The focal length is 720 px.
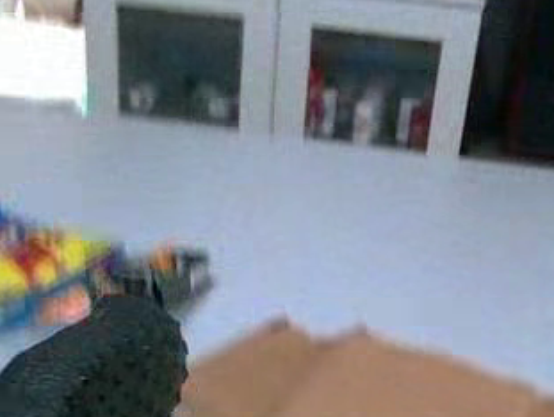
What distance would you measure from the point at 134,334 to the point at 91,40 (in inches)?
50.19

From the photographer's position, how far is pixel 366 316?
0.41 m

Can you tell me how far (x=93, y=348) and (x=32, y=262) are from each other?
0.36 meters

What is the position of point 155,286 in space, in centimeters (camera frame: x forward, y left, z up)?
(39.0, 6.4, -4.2)

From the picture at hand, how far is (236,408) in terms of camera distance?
318 millimetres

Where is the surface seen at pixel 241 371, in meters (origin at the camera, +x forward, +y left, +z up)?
(0.347, 0.017, -0.079)

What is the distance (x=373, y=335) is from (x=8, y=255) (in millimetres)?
211

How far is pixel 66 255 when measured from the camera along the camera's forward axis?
1.409ft

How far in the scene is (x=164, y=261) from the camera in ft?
1.36

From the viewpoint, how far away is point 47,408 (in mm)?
71

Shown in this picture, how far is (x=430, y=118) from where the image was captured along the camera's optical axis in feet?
4.04

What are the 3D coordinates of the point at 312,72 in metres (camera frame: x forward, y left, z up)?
(1.268, -0.064, 0.236)

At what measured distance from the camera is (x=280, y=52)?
1.25 m

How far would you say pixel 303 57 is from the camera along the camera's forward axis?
124.0cm

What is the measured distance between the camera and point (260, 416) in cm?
31.4

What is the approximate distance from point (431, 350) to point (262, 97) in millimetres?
943
